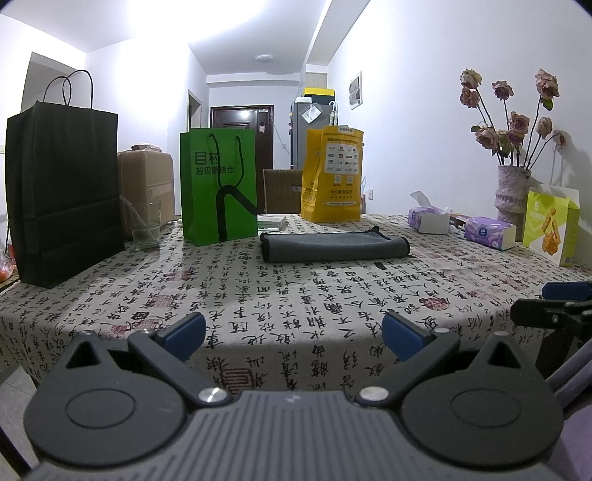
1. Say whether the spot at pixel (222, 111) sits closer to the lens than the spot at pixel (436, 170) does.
no
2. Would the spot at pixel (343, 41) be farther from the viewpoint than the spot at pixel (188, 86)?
no
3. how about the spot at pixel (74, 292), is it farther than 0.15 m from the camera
yes
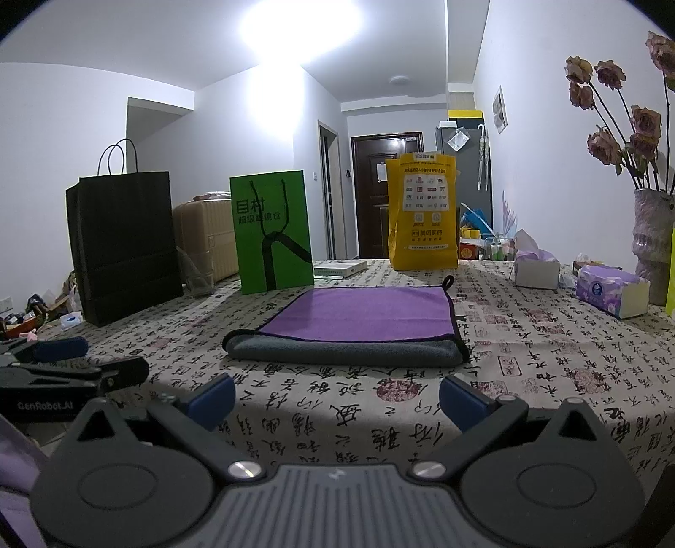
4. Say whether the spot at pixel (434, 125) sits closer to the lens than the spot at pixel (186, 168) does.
no
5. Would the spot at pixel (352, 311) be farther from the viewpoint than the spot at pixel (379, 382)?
yes
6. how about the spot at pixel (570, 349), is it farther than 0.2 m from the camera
yes
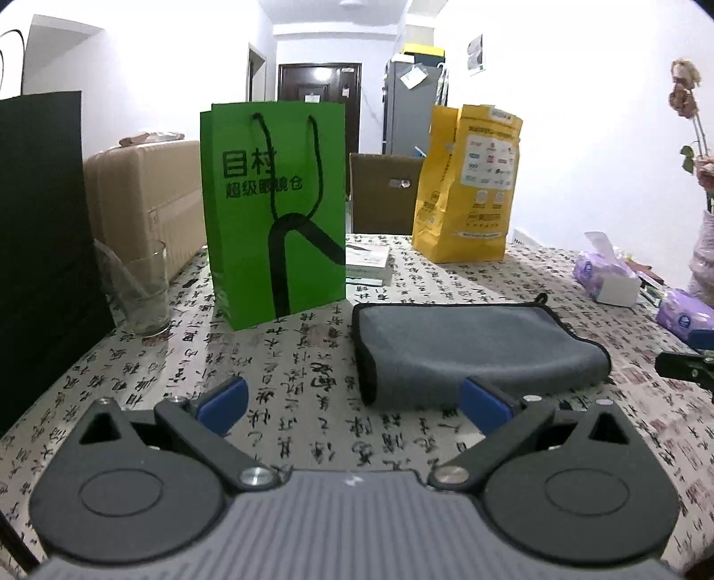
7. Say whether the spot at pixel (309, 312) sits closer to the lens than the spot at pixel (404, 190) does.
yes
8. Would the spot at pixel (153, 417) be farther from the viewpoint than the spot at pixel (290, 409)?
no
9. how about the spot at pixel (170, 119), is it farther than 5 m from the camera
no
